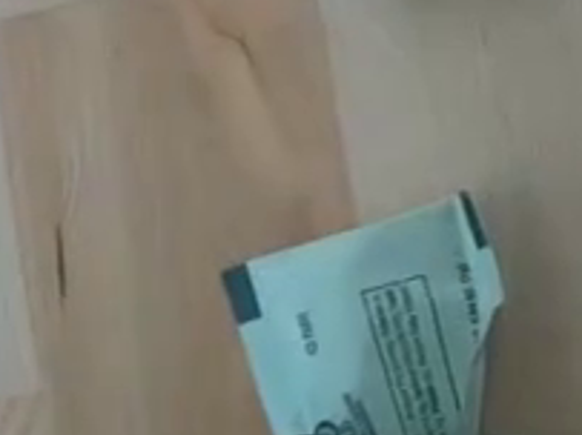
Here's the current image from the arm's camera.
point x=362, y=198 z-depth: 114 mm
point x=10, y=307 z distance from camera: 119 mm
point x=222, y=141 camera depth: 117 mm
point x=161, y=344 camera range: 115 mm
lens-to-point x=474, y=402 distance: 106 mm
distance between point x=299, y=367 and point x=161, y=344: 18 mm
